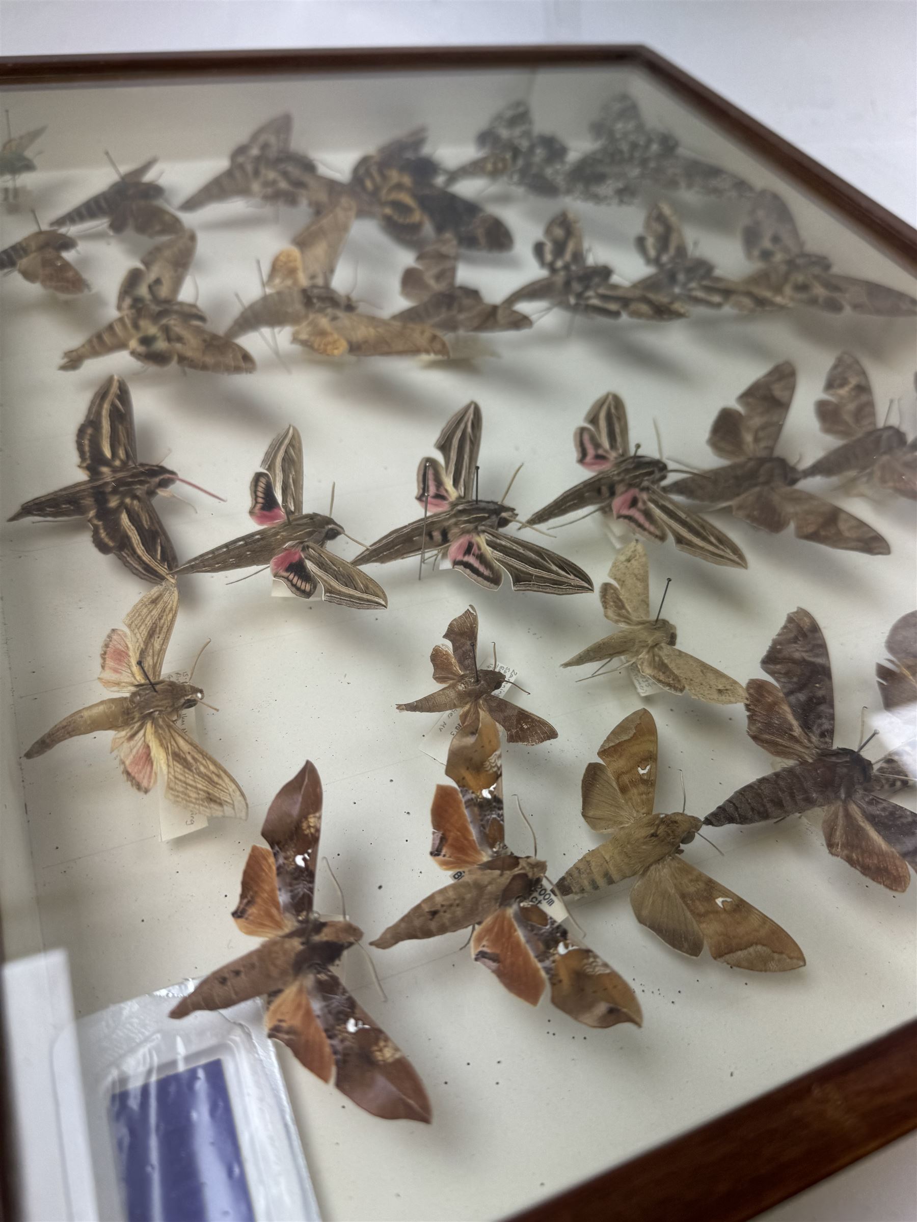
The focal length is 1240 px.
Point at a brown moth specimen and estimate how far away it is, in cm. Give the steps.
Position in the image: (307, 966)
Edges: (268, 809), (373, 1115)
Span in the image = √((373 − 268)² + (1115 − 809)²) = 324 px
Actual span ≈ 7.0 cm
Depth = focal length × actual span / span in the image = 1240 × 7.0 / 324 = 26.8 cm
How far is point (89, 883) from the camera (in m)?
0.293
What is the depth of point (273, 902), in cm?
28.0
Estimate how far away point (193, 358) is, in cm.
39.6
